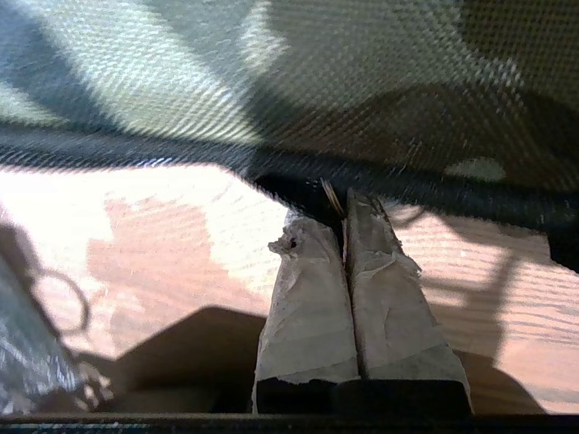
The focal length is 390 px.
Query: depth of the point at (160,272)
I need it in cm. Round it.
Result: 37 centimetres.
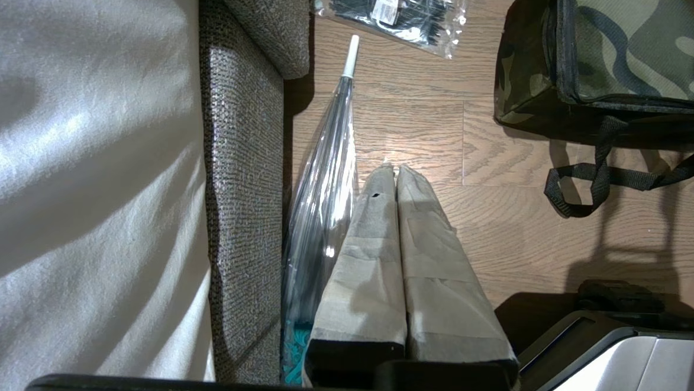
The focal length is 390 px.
Query: depth of the point at (550,356)
I need it in cm. Round it.
Result: 51 centimetres.
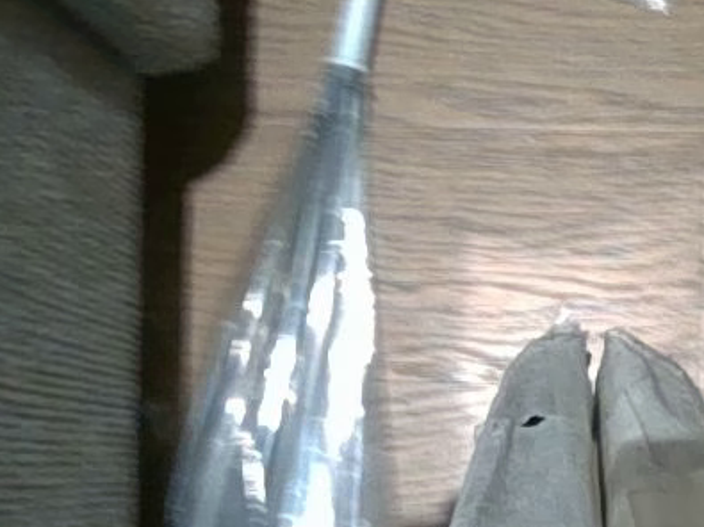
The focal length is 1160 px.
Query: depth of the point at (43,95)
I need it in cm. Round it.
Result: 42 centimetres.
